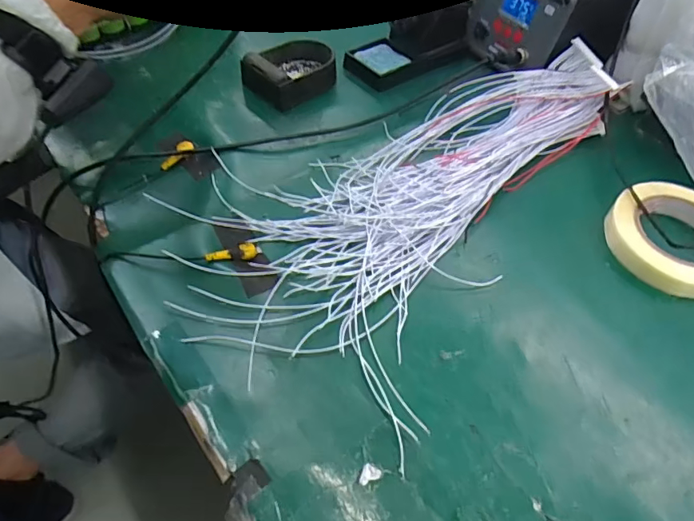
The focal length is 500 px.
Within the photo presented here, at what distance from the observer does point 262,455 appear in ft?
1.06

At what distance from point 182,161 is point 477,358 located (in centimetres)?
33.4

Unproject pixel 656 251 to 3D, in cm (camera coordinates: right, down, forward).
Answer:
(26.1, -0.8, 42.3)

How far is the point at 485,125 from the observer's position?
0.53 metres

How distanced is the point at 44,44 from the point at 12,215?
14.32 inches

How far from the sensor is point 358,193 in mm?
447

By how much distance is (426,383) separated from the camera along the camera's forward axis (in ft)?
1.19

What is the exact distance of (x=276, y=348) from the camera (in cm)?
37.0

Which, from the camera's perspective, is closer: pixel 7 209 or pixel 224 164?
pixel 224 164

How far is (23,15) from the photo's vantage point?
1.339 ft

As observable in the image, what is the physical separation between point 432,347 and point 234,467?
0.16 metres

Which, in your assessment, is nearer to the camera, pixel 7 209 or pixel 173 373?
pixel 173 373

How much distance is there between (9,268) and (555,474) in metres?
0.69

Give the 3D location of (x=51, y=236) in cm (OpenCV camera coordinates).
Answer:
(-44.0, -3.6, 74.4)

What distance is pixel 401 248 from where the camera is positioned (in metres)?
0.42

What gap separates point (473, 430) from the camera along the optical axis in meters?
0.34

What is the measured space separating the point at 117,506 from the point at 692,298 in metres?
0.99

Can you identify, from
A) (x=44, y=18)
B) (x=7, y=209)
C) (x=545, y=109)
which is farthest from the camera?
(x=7, y=209)

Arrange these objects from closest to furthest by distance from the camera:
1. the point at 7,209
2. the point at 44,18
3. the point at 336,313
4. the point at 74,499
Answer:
the point at 336,313
the point at 44,18
the point at 7,209
the point at 74,499

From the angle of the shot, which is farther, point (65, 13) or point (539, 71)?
point (539, 71)

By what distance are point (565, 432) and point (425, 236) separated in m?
0.18

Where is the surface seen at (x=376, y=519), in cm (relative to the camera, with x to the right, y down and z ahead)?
(1.8, 15.8, 30.4)

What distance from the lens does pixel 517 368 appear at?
370 millimetres
